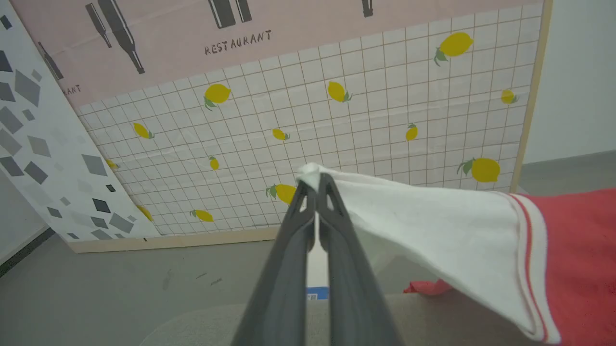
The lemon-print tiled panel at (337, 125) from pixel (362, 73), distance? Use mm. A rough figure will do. Approximately 146 millimeters.
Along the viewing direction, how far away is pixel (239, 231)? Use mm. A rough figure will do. 888 millimeters from the camera.
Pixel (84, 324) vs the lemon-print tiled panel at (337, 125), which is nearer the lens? The nearer one is the lemon-print tiled panel at (337, 125).
